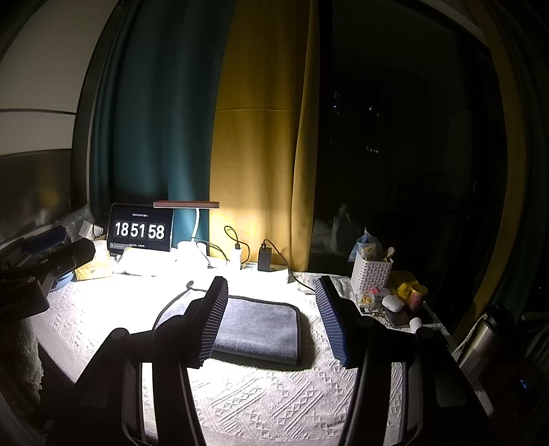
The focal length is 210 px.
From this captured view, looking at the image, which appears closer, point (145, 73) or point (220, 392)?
point (220, 392)

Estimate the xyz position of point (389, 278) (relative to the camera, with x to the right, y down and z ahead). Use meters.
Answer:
(0.388, 0.180, 0.606)

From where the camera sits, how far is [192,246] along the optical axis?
2.039 feet

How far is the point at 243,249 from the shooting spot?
0.683m

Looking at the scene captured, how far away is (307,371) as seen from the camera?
1.020 feet

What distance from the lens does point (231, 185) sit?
62.0 centimetres

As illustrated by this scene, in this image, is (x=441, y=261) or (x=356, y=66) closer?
(x=356, y=66)

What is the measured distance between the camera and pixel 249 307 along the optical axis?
481 millimetres

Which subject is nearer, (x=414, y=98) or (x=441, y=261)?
(x=414, y=98)

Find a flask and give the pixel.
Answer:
(484,340)

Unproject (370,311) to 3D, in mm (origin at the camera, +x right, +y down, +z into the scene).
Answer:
(258, 231, 480)

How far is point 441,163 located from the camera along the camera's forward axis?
0.591 m

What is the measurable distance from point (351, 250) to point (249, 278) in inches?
13.41

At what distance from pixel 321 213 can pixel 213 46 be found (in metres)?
0.672

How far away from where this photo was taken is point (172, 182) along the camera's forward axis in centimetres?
63.7

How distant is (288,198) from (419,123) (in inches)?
22.29

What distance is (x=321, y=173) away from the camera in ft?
2.009

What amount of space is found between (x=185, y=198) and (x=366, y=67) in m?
0.759
